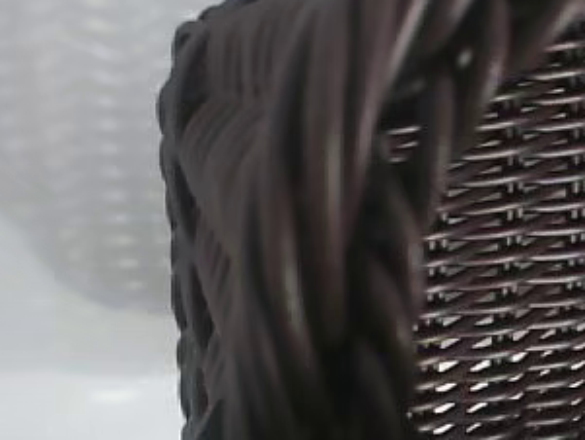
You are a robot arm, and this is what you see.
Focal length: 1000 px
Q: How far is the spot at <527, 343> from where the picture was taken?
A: 22.6 centimeters
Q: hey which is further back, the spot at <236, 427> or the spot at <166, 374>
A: the spot at <166, 374>
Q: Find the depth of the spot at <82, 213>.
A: 26.5 centimeters
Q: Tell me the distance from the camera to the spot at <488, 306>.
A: 22.2 centimeters
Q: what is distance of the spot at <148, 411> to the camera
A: 28.2 centimeters
